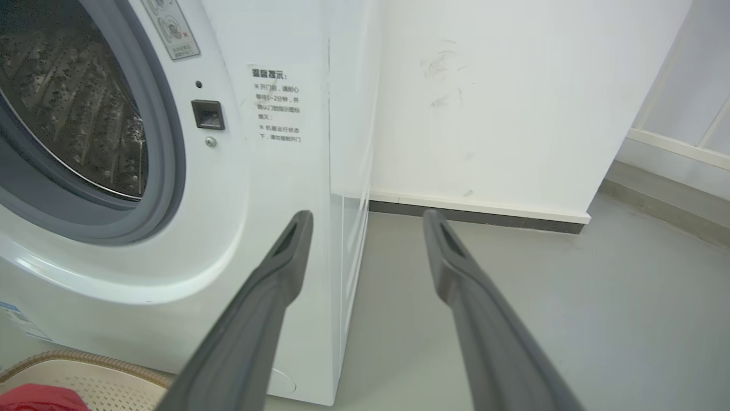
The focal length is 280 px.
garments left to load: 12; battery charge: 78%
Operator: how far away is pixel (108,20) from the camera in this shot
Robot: About 189 millimetres from the camera.
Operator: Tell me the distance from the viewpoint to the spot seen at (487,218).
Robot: Roughly 916 millimetres.
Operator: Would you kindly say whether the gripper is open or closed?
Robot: It is open
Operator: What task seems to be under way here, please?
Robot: The robot seems to be doing laundry, moving clothes between a basket and a washing machine.
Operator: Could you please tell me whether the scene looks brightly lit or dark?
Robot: Brightly lit
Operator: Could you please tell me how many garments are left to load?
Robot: 12 garments
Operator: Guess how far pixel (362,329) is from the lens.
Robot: Around 599 millimetres.
